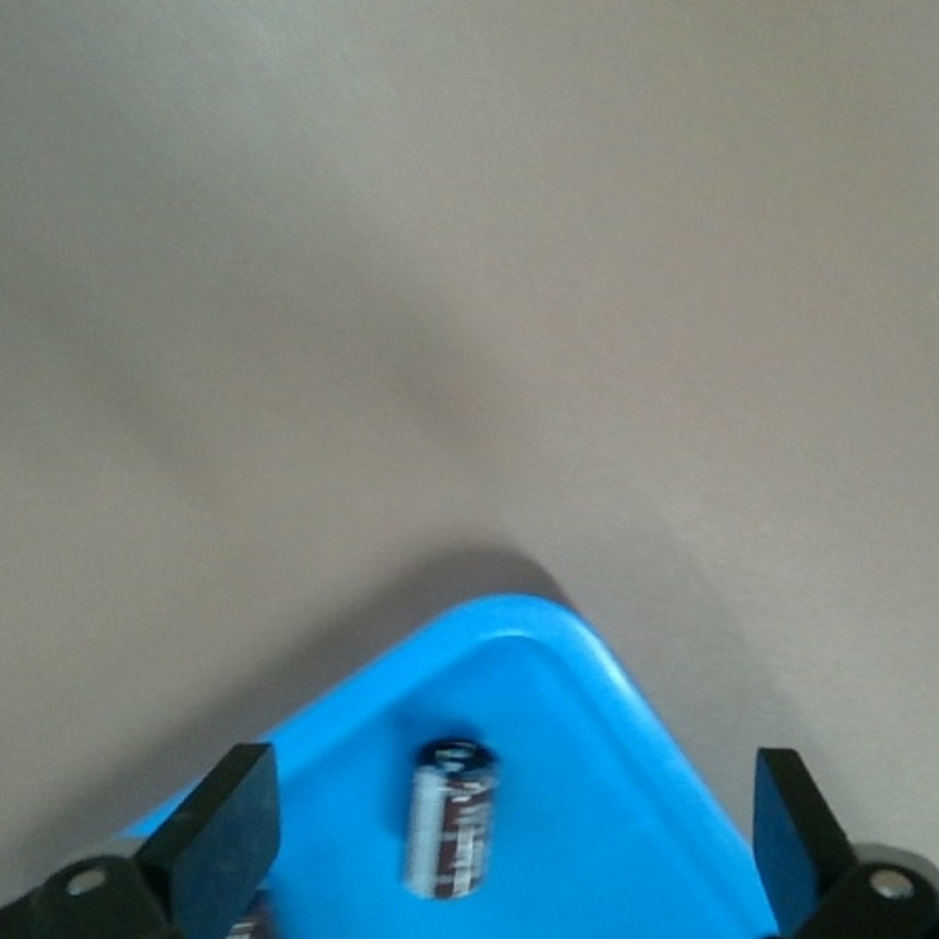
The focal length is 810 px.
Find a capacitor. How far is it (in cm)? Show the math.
Pixel: (456, 768)
Edge pixels: (444, 897), (458, 739)
Apparent span = sqrt((458 - 444)**2 + (897 - 739)**2) = 159 px
Real span ~ 5.8 cm
Depth = focal length * real span / apparent span = 810 * 5.8 / 159 = 29.5 cm
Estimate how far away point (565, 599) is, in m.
0.292
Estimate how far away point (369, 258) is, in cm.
26.4
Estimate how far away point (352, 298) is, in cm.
26.6
